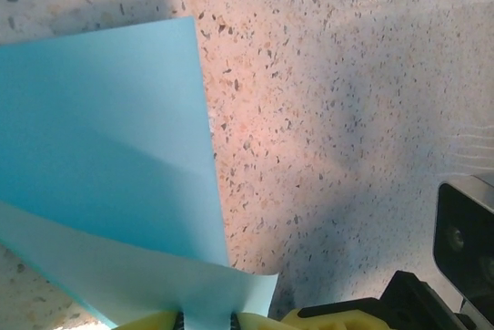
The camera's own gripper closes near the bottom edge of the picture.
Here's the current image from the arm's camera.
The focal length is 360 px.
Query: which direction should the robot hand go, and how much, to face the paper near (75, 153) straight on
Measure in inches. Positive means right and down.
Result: [-1.2, -1.7]
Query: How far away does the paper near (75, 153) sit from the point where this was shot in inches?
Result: 3.3
